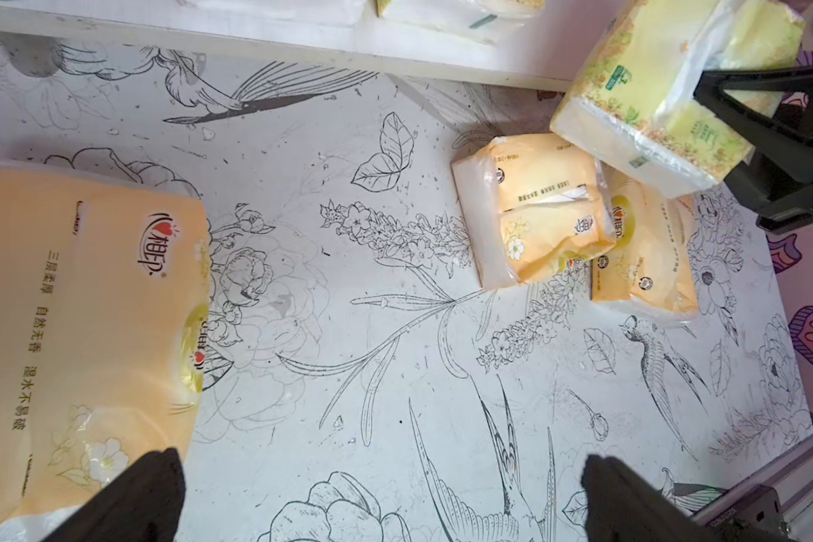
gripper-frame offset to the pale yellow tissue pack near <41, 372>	left 13.1 cm; down 3.0 cm; forward 6.2 cm
